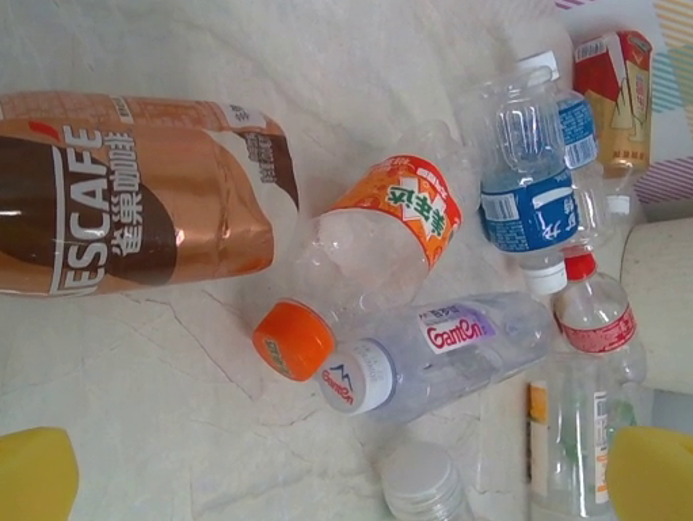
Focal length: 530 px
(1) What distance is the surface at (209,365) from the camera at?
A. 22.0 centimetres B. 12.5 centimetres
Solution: A
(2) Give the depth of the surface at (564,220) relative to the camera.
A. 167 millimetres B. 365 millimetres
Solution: B
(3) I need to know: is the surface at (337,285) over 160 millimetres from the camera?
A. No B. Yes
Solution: B
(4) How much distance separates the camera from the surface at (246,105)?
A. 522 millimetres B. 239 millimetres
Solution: B
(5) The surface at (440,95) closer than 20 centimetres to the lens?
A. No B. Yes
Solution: A
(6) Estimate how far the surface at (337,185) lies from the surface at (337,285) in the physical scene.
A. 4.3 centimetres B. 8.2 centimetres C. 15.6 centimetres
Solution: B
